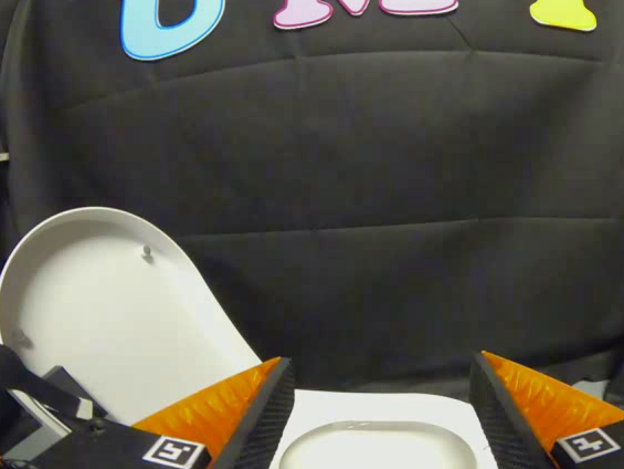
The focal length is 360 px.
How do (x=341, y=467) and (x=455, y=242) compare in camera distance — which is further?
(x=455, y=242)

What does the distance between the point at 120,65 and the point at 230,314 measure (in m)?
0.756

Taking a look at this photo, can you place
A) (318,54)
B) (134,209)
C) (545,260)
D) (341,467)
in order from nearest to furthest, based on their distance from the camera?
(341,467) → (318,54) → (545,260) → (134,209)

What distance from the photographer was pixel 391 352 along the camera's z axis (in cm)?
84.6

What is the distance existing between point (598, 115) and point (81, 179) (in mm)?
1257

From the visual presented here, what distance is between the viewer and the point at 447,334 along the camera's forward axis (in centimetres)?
79.5

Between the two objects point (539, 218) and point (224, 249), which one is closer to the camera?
point (539, 218)

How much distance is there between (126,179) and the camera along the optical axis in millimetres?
779

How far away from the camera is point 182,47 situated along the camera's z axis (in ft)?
2.059

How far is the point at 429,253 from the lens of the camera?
716 mm

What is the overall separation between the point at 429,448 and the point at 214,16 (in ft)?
3.233

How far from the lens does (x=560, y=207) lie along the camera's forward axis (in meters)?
0.612

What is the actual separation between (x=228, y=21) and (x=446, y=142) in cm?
53.5

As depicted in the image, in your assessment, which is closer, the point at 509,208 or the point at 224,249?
the point at 509,208

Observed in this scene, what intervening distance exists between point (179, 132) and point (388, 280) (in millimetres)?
587

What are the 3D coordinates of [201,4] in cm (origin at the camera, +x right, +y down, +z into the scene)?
(-27.3, -54.8, 58.3)

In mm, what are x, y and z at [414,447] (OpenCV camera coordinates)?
(135, 383, 438)

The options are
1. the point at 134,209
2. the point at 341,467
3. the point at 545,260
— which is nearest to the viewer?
the point at 341,467

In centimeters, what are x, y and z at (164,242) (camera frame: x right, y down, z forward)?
(-21.2, 1.6, 47.5)

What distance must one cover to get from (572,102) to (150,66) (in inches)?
35.70

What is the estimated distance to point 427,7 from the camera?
505 millimetres

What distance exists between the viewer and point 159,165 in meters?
0.746

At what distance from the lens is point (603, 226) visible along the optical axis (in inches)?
23.68
